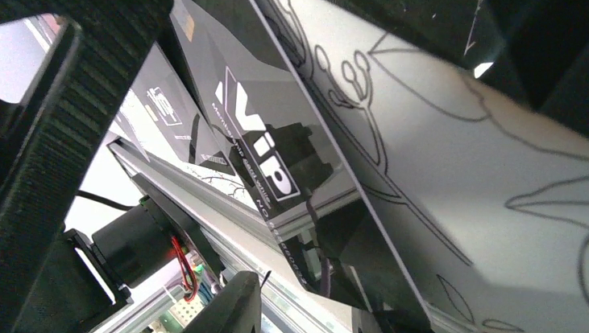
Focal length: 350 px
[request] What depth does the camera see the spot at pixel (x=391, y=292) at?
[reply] 6.7 cm
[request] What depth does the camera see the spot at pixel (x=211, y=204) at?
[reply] 20.3 cm
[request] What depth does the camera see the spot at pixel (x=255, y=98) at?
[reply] 7.0 cm
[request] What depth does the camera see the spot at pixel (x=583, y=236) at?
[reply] 3.5 cm
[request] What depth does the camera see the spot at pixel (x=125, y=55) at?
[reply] 5.9 cm
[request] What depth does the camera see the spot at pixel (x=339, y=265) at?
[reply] 7.8 cm
